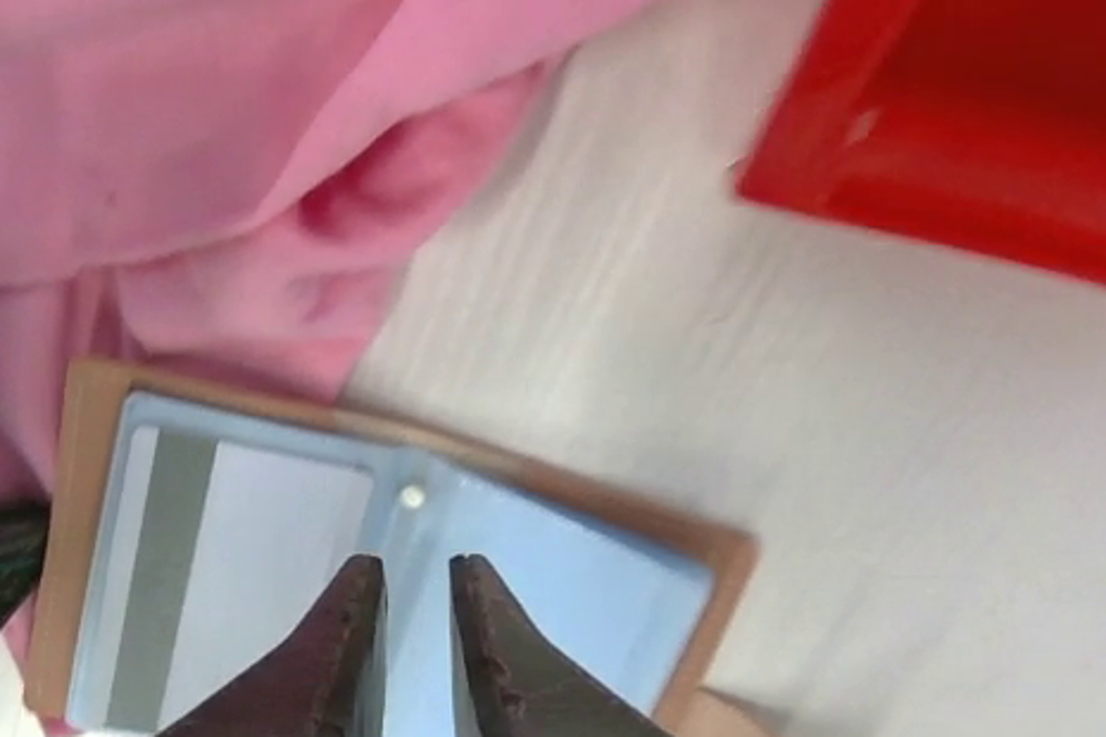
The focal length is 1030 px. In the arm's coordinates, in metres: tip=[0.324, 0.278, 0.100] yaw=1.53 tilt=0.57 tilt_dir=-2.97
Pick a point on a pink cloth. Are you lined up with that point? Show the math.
Pink cloth: at (105, 110)
Where the gripper would land: (471, 410)
Gap right in the image ≈ -0.070 m
Gap up in the image ≈ 0.064 m
Image right, in the arm's axes = (cos(yaw), sin(yaw)) = (cos(1.53), sin(1.53)) = (0.041, 0.999)
Image up, in the arm's axes = (-sin(yaw), cos(yaw)) = (-0.999, 0.041)
Move = gap right × image right + gap up × image up = -0.070 × (0.041, 0.999) + 0.064 × (-0.999, 0.041) = (-0.067, -0.067) m
New position = tip + move = (0.324, 0.278) + (-0.067, -0.067) = (0.257, 0.211) m
Length of the move = √((-0.067)² + (-0.067)²) = 0.095 m
Lined up (within 0.02 m)? 0.095 ≥ 0.02, so no
